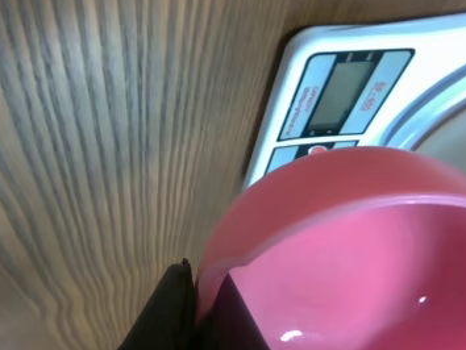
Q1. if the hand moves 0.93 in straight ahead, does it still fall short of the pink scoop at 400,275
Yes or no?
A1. no

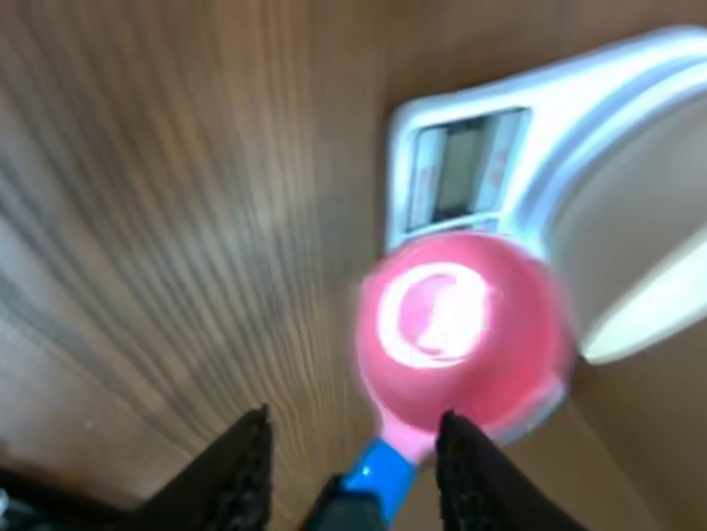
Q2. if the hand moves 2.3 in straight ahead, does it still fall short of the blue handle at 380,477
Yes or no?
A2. no

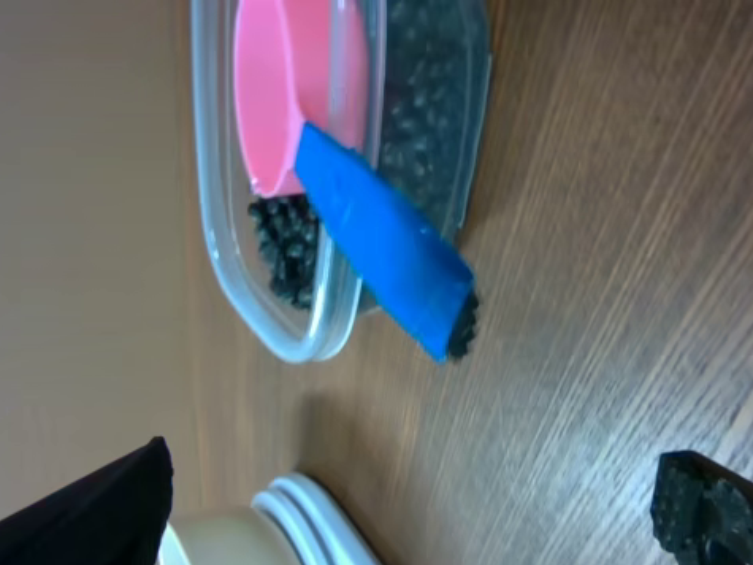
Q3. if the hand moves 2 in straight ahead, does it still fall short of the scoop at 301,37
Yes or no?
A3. yes

